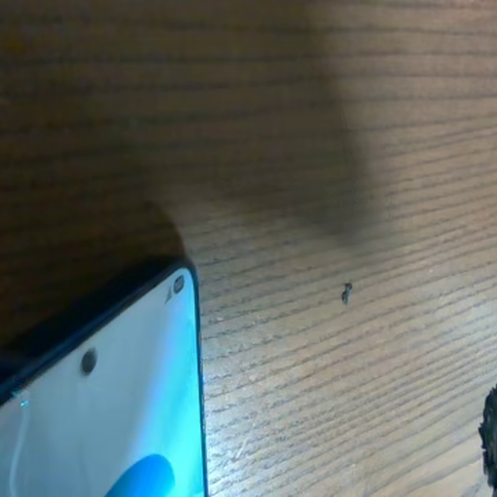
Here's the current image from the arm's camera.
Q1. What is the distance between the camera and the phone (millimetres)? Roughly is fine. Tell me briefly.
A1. 67 millimetres.

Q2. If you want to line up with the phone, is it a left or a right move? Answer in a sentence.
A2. It's left for the phone.

